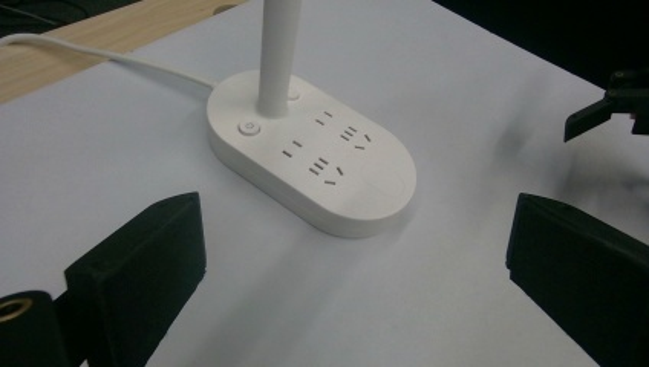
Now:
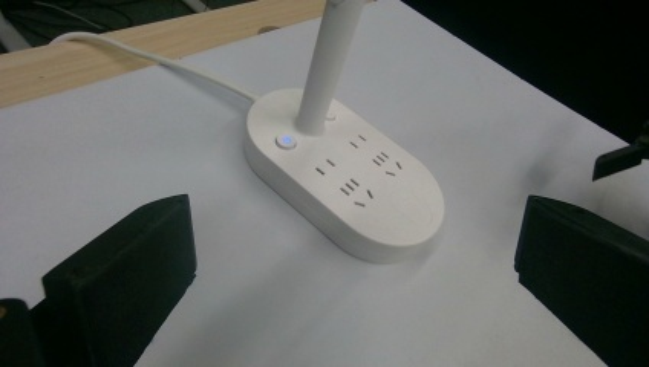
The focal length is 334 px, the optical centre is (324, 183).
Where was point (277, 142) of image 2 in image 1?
[240, 129]
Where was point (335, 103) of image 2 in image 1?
[297, 80]
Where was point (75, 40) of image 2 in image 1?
[16, 43]
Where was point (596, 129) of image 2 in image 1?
[567, 76]
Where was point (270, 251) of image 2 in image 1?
[246, 240]
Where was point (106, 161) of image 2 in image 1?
[66, 169]
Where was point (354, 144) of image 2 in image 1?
[320, 121]
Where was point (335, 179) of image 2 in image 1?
[304, 160]
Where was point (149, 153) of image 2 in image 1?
[110, 156]
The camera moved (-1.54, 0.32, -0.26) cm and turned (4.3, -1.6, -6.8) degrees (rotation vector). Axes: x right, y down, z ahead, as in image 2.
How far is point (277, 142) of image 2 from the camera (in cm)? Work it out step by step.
Match in image 1: (240, 129)
Lens distortion: small
With the camera's turn undone = (240, 129) rotated by (-4.3, 1.6, 6.8) degrees = (256, 146)
Disparity in x = 256 − 277 = -21 px
Pixels from centre = 256 − 324 = -68 px
Depth = (focal length × move right − pixels from centre × move ahead) ÷ disparity = (334 × (-1.54) − (-68) × (-0.26)) ÷ (-21) = (-514.36 − 17.68) ÷ (-21) = -532.04 ÷ (-21) = 25.3 cm
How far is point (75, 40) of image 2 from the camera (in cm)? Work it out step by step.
Match in image 1: (16, 43)
Lens distortion: small
With the camera's turn undone = (16, 43) rotated by (-4.3, 1.6, 6.8) degrees = (58, 42)
Disparity in x = 58 − 75 = -17 px
Pixels from centre = 58 − 324 = -266 px
Depth = (focal length × move right − pixels from centre × move ahead) ÷ disparity = (334 × (-1.54) − (-266) × (-0.26)) ÷ (-17) = (-514.36 − 69.16) ÷ (-17) = -583.52 ÷ (-17) = 34.3 cm
